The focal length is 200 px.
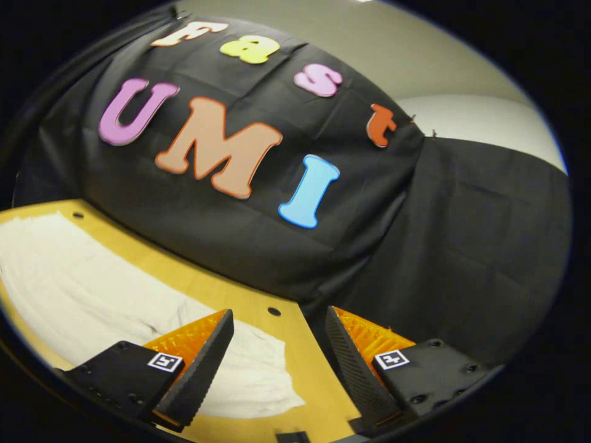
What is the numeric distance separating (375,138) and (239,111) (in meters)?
0.655

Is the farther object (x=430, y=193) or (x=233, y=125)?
(x=430, y=193)

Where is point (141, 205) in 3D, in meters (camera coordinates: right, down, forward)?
(-0.578, -0.076, 0.579)

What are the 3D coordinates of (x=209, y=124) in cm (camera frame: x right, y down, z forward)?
(-29.5, -39.3, 57.1)

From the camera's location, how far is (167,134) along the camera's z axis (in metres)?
0.526

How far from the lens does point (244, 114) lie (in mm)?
613

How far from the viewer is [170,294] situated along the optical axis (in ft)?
1.386

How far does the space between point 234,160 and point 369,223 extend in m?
0.704

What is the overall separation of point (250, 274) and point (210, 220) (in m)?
0.294

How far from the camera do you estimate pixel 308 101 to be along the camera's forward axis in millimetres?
692

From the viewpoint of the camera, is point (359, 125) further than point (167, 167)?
Yes

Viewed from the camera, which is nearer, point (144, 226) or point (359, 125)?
point (144, 226)

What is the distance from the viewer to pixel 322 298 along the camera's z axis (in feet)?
2.923

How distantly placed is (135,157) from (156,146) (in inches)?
3.71

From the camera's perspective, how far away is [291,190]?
2.452ft

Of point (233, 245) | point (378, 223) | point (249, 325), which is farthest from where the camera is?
point (378, 223)

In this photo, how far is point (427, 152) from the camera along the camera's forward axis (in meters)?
0.998

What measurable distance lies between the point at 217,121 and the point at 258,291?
786mm

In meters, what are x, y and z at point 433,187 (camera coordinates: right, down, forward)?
(0.788, -0.218, 0.906)

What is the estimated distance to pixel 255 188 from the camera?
706 mm

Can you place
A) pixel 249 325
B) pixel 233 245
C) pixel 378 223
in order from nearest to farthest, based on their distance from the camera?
pixel 249 325 < pixel 233 245 < pixel 378 223

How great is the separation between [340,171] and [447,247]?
2.185 ft

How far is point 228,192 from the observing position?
2.205 feet
